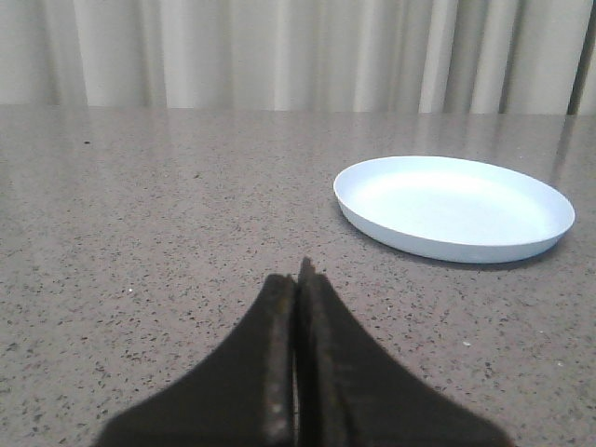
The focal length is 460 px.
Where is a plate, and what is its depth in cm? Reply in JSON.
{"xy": [443, 209], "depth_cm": 39.4}
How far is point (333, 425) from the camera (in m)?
0.068
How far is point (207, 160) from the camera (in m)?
0.499
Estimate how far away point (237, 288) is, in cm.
27.8
